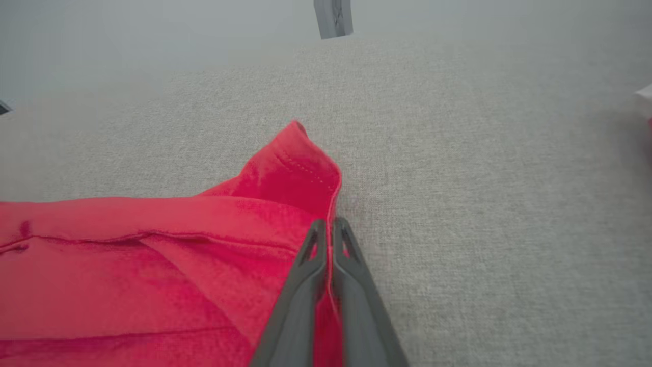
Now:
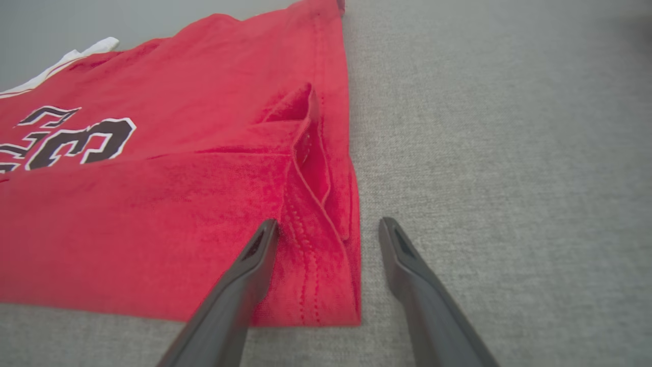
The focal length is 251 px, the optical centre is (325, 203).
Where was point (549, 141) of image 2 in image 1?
[508, 294]
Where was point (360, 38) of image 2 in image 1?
[338, 124]
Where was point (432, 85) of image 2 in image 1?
[400, 202]
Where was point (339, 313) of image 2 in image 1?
out of view
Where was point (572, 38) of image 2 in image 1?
[557, 145]
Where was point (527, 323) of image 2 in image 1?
out of view
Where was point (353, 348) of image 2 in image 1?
out of view
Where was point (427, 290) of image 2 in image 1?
on the gripper
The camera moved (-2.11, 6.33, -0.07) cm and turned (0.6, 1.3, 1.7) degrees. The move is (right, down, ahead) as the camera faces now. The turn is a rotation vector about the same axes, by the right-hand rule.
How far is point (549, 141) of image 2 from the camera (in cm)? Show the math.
Match in image 1: (508, 294)
Lens distortion: too large to triangulate
Depth ≈ 10.5 cm
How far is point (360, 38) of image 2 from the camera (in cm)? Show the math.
Match in image 1: (338, 124)
Lens distortion: small
Corrected for the turn = (338, 124) rotated by (-0.6, -1.3, -1.7) degrees = (330, 127)
Shift in y = 127 - 38 = 89 px
Pixels from centre = 127 - 203 = -76 px
Depth = (focal length * move down - pixels from centre * move ahead) / shift = (251 * 6.33 - (-76) * (-0.07)) / 89 = (1588.83 - 5.32) / 89 = 1583.51 / 89 = 17.8 cm
